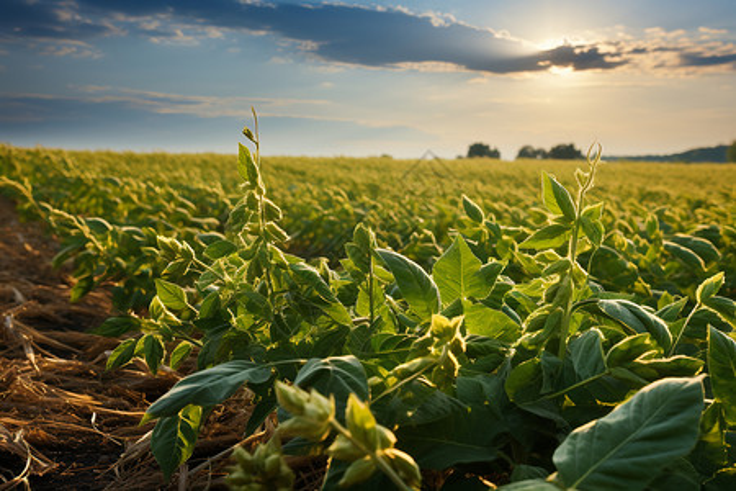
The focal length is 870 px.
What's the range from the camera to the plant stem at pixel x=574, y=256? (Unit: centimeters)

About 93.6 centimeters

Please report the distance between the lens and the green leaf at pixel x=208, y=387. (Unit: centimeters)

About 85.7 centimeters

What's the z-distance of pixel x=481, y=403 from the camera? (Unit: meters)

About 0.912 meters

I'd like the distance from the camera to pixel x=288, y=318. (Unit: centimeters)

About 110.2 centimeters

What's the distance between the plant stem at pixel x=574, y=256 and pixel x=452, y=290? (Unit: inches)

About 7.0 inches

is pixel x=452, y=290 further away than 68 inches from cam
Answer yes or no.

No

